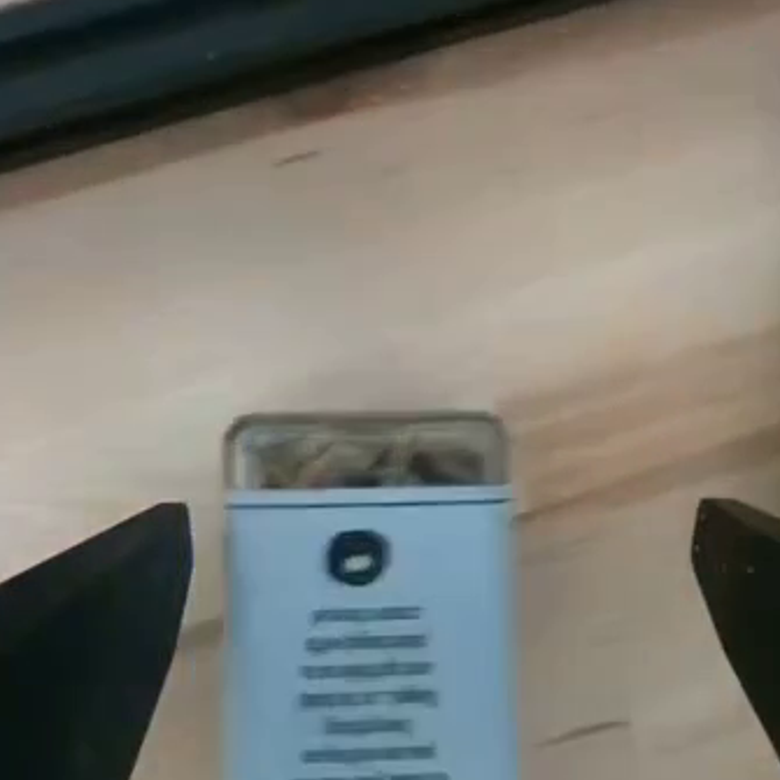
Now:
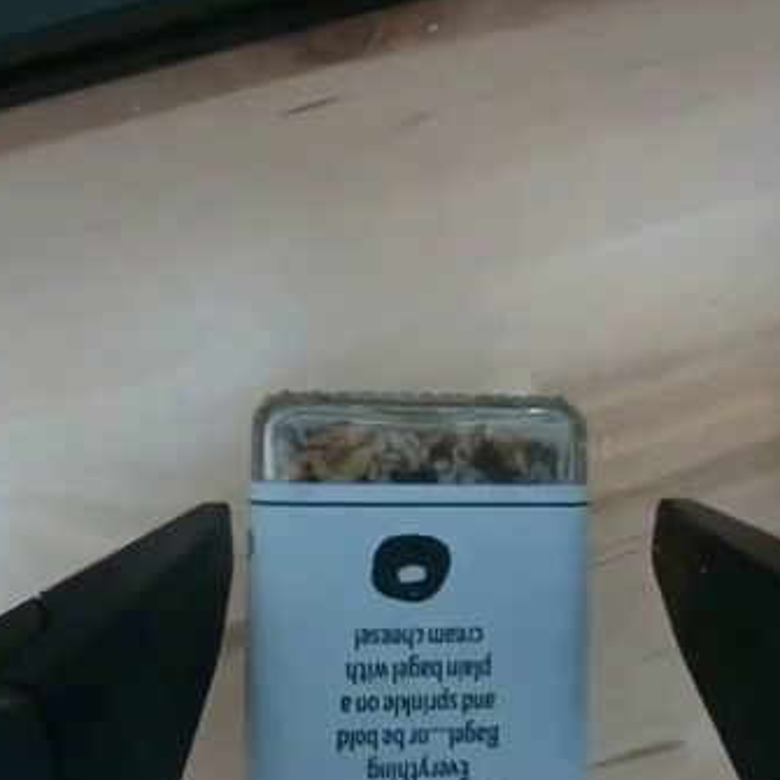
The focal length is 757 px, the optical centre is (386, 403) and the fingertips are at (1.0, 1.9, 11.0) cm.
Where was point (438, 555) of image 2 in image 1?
[381, 546]
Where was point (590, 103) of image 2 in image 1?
[545, 154]
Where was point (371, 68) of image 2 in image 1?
[348, 125]
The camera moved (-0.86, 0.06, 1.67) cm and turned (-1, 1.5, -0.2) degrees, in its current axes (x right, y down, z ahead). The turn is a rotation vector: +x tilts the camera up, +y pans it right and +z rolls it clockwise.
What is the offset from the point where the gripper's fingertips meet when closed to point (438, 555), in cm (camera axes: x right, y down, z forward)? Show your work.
Same point in image 1: (381, 546)
Lens distortion: small
Without the rotation = (381, 546) rotated by (1, -1.5, 0.2) degrees = (361, 532)
Shift in x = 361 - 438 = -77 px
Pixels from centre = 361 - 386 = -25 px
Depth = (focal length * move right - pixels from centre * move ahead) / shift = (757 * (-0.86) - (-25) * 1.67) / (-77) = (-651.02 - (-41.75)) / (-77) = -609.27 / (-77) = 7.9 cm
Right of the camera = (x - centre x) * depth / focal length = (438 - 386) * 7.9 / 757 = 0.5 cm
Down from the camera = (y - centre y) * depth / focal length = (555 - 403) * 7.9 / 757 = 1.6 cm
From the fingertips = (right, down, depth) - fingertips = (0.5, 1.6, 7.9) - (1.0, 1.9, 11.0) = (-0.5, -0.3, -3.1) cm
Between the fingers? maybe
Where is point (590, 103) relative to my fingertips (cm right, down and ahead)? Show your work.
Same point in image 1: (545, 154)
Lens distortion: small
Without the rotation = (545, 154) rotated by (1, -1.5, 0.2) degrees = (526, 141)
Shift in x = 526 - 590 = -64 px
Pixels from centre = 526 - 386 = 140 px
Depth = (focal length * move right - pixels from centre * move ahead) / shift = (757 * (-0.86) - 140 * 1.67) / (-64) = (-651.02 - 233.8) / (-64) = -884.82 / (-64) = 13.8 cm
Right of the camera = (x - centre x) * depth / focal length = (590 - 386) * 13.8 / 757 = 3.7 cm
Down from the camera = (y - centre y) * depth / focal length = (103 - 403) * 13.8 / 757 = -5.5 cm
From the fingertips = (right, down, depth) - fingertips = (3.7, -5.5, 13.8) - (1.0, 1.9, 11.0) = (2.7, -7.4, 2.8) cm
Between the fingers? no
